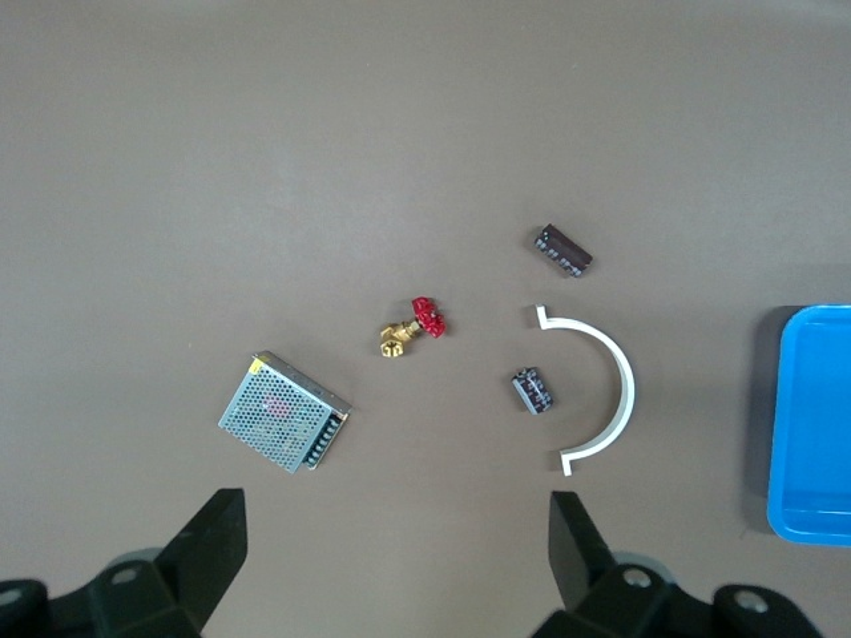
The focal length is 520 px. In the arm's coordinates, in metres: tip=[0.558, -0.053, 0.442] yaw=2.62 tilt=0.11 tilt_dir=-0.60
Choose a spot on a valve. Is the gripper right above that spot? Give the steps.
Valve: at (427, 319)
Where the gripper would land: (463, 347)
Offset right in the picture ≈ -0.037 m
Offset up in the picture ≈ 0.036 m
Picture right, in the arm's axes = (cos(yaw), sin(yaw)) = (cos(2.62), sin(2.62)) = (-0.867, 0.498)
Picture up, in the arm's axes = (-sin(yaw), cos(yaw)) = (-0.498, -0.867)
Move = offset right × picture right + offset up × picture up = -0.037 × (-0.867, 0.498) + 0.036 × (-0.498, -0.867) = (0.014, -0.050) m
Goal = tip + move = (0.558, -0.053) + (0.014, -0.050) = (0.572, -0.103) m
Length of the move = √(0.014² + (-0.050)²) = 0.052 m
Lined up (within 0.02 m)? 0.052 ≥ 0.02, so no
